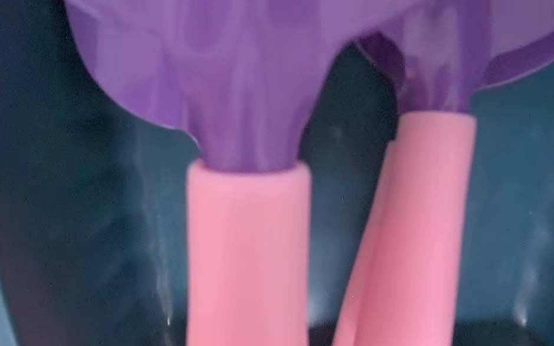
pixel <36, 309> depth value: 8.7 centimetres
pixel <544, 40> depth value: 9.5 centimetres
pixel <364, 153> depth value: 13.2 centimetres
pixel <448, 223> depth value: 10.0 centimetres
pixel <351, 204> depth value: 13.5 centimetres
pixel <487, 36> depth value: 9.3 centimetres
